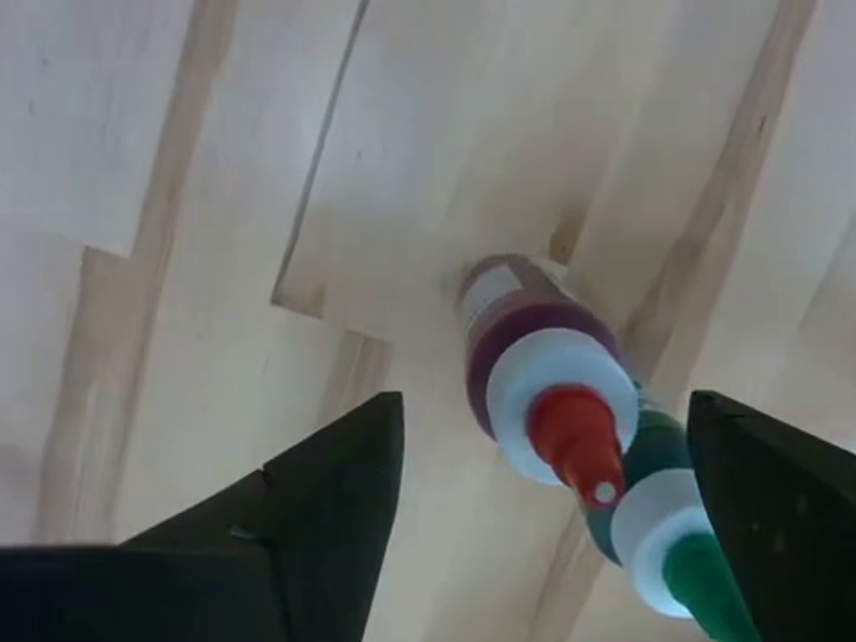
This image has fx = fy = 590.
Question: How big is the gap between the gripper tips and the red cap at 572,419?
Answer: 0.013 m

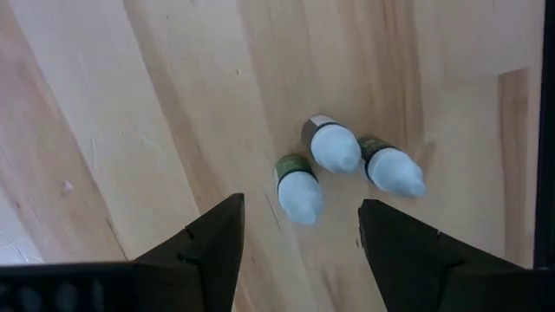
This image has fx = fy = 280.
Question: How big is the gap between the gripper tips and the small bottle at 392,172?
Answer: 0.036 m

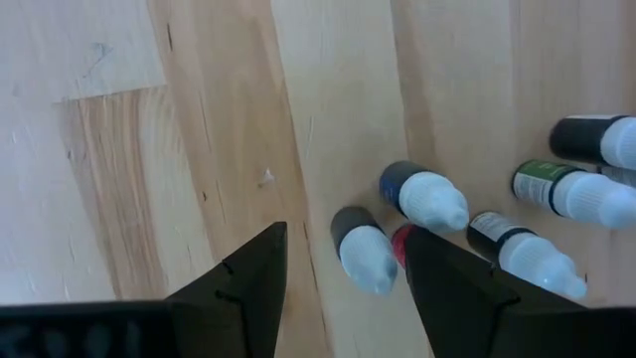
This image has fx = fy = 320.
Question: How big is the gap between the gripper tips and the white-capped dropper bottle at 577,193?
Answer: 0.077 m

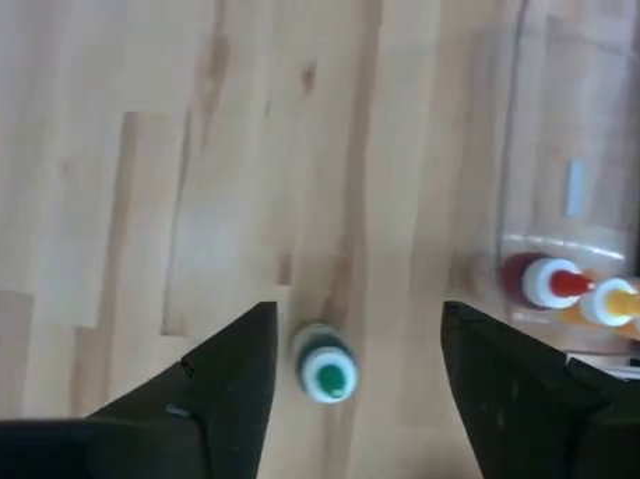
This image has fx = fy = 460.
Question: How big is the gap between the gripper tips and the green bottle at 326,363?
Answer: 0.135 m

